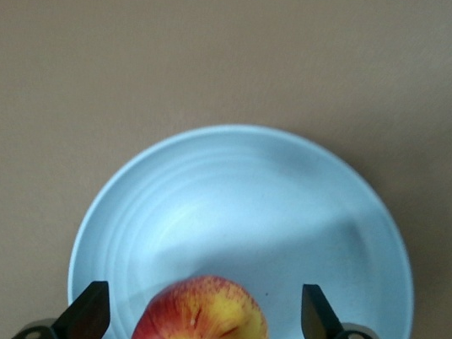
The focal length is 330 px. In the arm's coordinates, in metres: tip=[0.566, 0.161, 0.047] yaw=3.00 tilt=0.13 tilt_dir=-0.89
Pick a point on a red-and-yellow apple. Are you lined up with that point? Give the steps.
Red-and-yellow apple: pixel (202, 328)
Going straight down, the gripper lands at: (206, 303)
Error right in the image ≈ -0.001 m
Error up in the image ≈ -0.008 m
Image right, in the arm's axes = (cos(yaw), sin(yaw)) = (cos(3.00), sin(3.00)) = (-0.990, 0.141)
Image up, in the arm's axes = (-sin(yaw), cos(yaw)) = (-0.141, -0.990)
Move = error right * image right + error up * image up = -0.001 * (-0.990, 0.141) + (-0.008) * (-0.141, -0.990) = (0.002, 0.008) m
New position = tip + move = (0.566, 0.161) + (0.002, 0.008) = (0.568, 0.169) m
Length of the move = sqrt(0.002^2 + 0.008^2) = 0.008 m
Lined up (within 0.02 m)? 0.008 < 0.02, so yes
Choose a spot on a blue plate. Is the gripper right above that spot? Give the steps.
Blue plate: pixel (250, 205)
Going straight down, the gripper lands at: (206, 303)
Error right in the image ≈ 0.021 m
Error up in the image ≈ 0.046 m
Image right, in the arm's axes = (cos(yaw), sin(yaw)) = (cos(3.00), sin(3.00)) = (-0.990, 0.141)
Image up, in the arm's axes = (-sin(yaw), cos(yaw)) = (-0.141, -0.990)
Move = error right * image right + error up * image up = 0.021 * (-0.990, 0.141) + 0.046 * (-0.141, -0.990) = (-0.027, -0.043) m
New position = tip + move = (0.566, 0.161) + (-0.027, -0.043) = (0.539, 0.118) m
Length of the move = sqrt((-0.027)^2 + (-0.043)^2) = 0.051 m
Lined up (within 0.02 m)? 0.051 >= 0.02, so no
